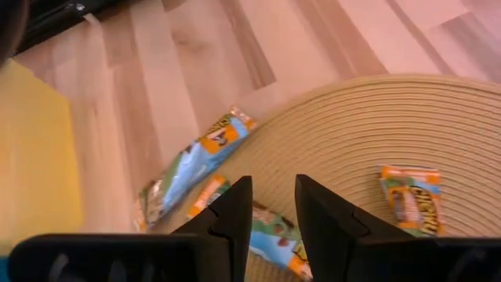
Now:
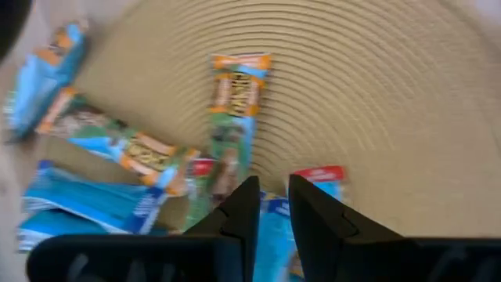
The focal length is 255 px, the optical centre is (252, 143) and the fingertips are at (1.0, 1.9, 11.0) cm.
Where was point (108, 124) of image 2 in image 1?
[274, 221]
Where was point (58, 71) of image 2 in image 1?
[212, 159]
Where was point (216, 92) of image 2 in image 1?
[402, 206]
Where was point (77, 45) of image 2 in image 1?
[239, 138]
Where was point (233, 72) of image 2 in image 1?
[411, 186]
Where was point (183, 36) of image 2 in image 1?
[341, 141]
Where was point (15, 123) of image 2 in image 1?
[164, 204]
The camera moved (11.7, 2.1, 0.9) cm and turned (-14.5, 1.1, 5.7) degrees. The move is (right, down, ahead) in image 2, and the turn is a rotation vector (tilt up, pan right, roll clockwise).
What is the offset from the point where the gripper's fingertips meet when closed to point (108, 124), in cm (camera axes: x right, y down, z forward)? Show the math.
Match in image 1: (274, 221)
Lens distortion: small
Corrected for the turn = (274, 221) rotated by (14.5, -1.1, -5.7) degrees = (272, 152)
Parallax in x = 272 - 108 = 164 px
Pixels from centre = 272 - 252 = 20 px
Depth = (focal length * move right - pixels from centre * move ahead) / parallax = (255 * 11.7 - 20 * 0.9) / 164 = (2983.5 - 18) / 164 = 2965.5 / 164 = 18.1 cm
Right of the camera = (x - centre x) * depth / focal length = (108 - 252) * 18.1 / 255 = -10.2 cm
Down from the camera = (y - centre y) * depth / focal length = (124 - 143) * 18.1 / 255 = -1.3 cm
From the fingertips = (right, down, depth) - fingertips = (-10.2, -1.3, 18.1) - (1.0, 1.9, 11.0) = (-11.2, -3.2, 7.1) cm
Is that point where the fingertips would close? no
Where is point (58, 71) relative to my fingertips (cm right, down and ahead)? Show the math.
Match in image 1: (212, 159)
Lens distortion: small
Corrected for the turn = (212, 159) rotated by (14.5, -1.1, -5.7) degrees = (205, 98)
Parallax in x = 205 - 58 = 147 px
Pixels from centre = 205 - 252 = -47 px
Depth = (focal length * move right - pixels from centre * move ahead) / parallax = (255 * 11.7 - (-47) * 0.9) / 147 = (2983.5 - (-42.3)) / 147 = 3025.8 / 147 = 20.6 cm
Right of the camera: about -16.0 cm
Down from the camera: about -5.9 cm
From the fingertips = (right, down, depth) - fingertips = (-16.0, -5.9, 20.6) - (1.0, 1.9, 11.0) = (-17.0, -7.8, 9.6) cm
Is that point where the fingertips would close? no
